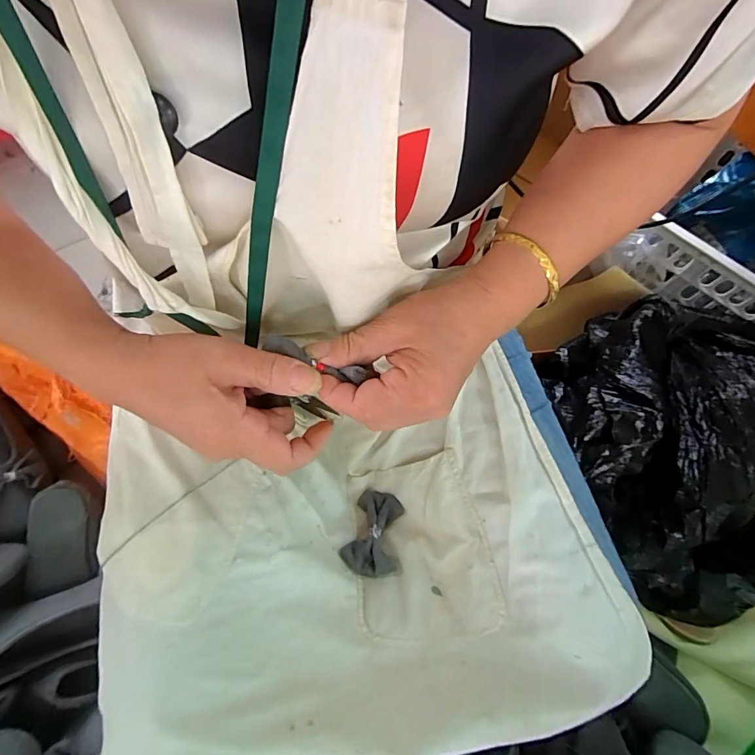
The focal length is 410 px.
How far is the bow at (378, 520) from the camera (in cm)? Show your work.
Endpoints: (371, 489), (371, 578)
Real size: about 8.2 cm
Size in the image = 578 - 489 = 89 px
Distance from the camera = focal length * real size / size in the image = 410 * 8.2 / 89 = 37.8 cm
